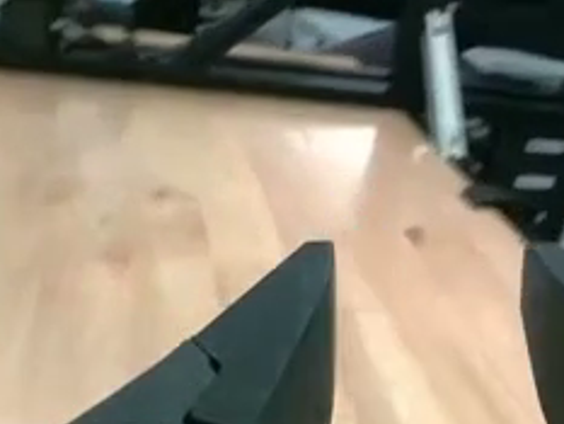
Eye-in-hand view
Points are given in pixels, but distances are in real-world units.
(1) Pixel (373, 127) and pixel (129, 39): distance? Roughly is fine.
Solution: about 24 cm
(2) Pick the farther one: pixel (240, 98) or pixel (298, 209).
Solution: pixel (240, 98)
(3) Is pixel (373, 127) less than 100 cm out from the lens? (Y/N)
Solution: Y
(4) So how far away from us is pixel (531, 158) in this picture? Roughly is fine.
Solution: about 84 cm
